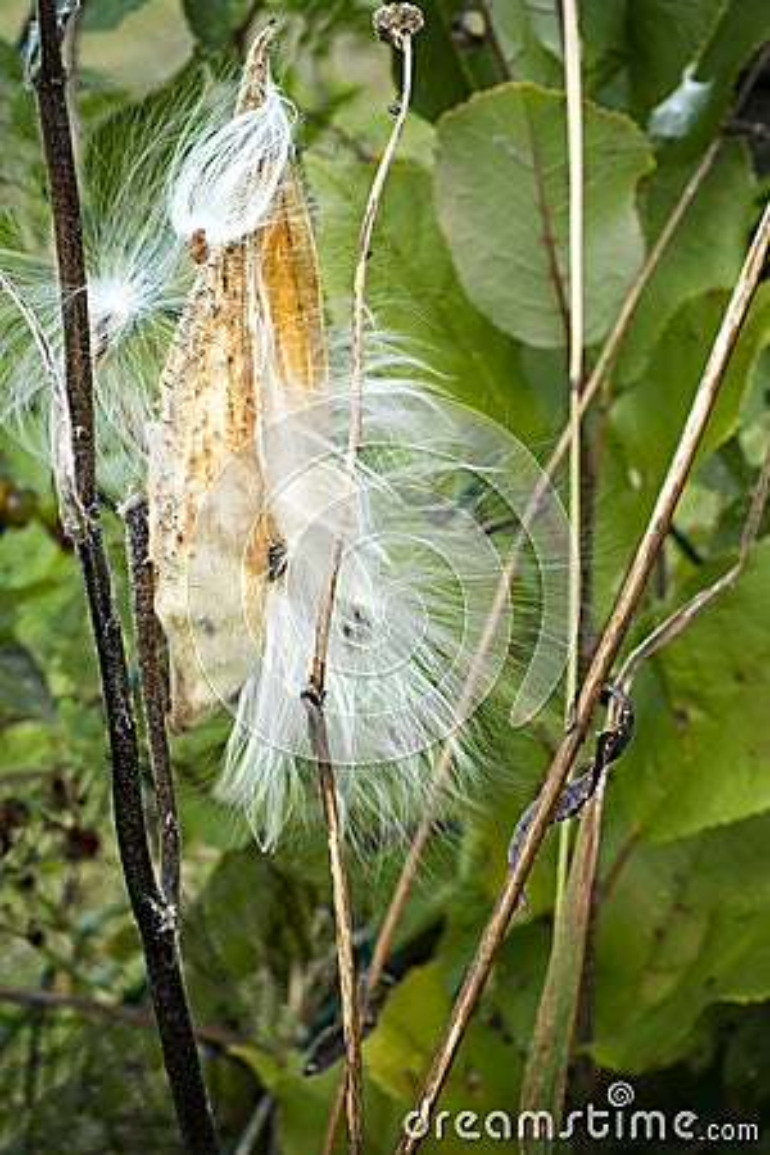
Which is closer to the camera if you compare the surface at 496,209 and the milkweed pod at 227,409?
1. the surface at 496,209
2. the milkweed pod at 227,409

2

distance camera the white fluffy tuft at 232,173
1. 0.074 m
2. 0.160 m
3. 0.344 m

3

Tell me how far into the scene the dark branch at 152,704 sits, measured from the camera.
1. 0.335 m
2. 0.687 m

1

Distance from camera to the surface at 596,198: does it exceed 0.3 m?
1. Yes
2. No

1

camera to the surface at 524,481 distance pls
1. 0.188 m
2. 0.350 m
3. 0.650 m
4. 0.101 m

2

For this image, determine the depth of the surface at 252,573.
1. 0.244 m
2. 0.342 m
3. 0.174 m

2

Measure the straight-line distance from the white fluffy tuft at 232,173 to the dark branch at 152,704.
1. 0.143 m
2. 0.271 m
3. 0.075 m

3

